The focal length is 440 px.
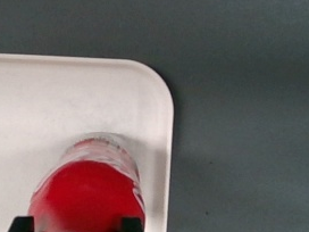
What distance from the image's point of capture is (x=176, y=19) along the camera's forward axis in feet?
1.00

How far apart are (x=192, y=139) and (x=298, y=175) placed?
77 millimetres

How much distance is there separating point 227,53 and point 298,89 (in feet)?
0.18

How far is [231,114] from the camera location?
314 millimetres

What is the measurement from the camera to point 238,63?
0.31 meters

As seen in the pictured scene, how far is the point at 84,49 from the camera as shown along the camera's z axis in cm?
30.1

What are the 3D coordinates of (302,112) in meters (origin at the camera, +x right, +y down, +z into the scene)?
(0.101, -0.003, 0.318)

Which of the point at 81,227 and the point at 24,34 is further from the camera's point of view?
the point at 24,34

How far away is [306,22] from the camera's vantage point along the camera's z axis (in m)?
0.31

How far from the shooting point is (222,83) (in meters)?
0.31

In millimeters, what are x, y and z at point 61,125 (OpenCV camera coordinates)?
(-66, 7, 303)

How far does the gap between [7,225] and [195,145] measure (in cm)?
14.5

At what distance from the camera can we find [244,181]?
0.32m

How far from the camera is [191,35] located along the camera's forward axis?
0.31 meters

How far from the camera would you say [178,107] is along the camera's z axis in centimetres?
31.0

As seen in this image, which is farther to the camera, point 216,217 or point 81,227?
point 216,217

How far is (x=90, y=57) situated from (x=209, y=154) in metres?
0.11

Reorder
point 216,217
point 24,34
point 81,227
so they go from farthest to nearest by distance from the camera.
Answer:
point 216,217, point 24,34, point 81,227

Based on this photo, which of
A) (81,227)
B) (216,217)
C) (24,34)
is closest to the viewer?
(81,227)

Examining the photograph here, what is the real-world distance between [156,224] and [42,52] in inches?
5.69

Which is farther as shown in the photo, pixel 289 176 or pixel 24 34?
pixel 289 176

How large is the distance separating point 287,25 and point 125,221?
0.22 metres

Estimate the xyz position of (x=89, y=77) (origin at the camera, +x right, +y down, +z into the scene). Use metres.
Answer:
(-0.046, -0.027, 0.302)
